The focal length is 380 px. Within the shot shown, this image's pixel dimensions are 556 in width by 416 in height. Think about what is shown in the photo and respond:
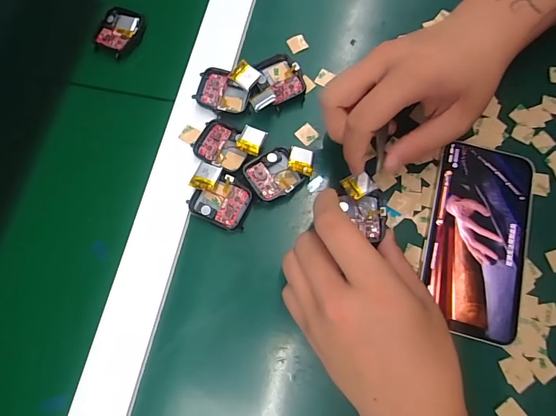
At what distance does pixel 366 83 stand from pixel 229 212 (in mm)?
133

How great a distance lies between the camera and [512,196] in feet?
0.965

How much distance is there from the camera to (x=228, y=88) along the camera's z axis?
32.5 cm

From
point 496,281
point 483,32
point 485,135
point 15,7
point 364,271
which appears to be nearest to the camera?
point 364,271

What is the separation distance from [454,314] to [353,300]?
105 mm

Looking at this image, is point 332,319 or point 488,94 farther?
point 488,94

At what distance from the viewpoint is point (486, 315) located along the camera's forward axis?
0.877 feet

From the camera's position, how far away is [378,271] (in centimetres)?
20.8

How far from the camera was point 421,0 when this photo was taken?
354 mm

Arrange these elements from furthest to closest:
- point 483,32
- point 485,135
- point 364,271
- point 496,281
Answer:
point 485,135 → point 496,281 → point 483,32 → point 364,271

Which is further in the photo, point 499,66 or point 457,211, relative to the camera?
point 457,211

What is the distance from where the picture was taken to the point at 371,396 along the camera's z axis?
21.9 cm

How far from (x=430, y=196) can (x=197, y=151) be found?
187mm

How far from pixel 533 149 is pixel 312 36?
21.0 centimetres

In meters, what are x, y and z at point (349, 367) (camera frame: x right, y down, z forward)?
(0.042, 0.093, 0.224)

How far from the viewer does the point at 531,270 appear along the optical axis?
0.939ft

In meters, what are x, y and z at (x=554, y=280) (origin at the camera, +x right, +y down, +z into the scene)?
(0.205, 0.054, 0.284)

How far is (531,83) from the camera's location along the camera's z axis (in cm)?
33.2

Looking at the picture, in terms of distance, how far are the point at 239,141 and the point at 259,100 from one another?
3.6cm

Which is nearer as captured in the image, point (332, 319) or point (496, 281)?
point (332, 319)

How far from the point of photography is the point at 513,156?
0.304 metres

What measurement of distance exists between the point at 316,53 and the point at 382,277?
218mm

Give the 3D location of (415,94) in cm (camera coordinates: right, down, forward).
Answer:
(8.5, -7.0, 23.6)
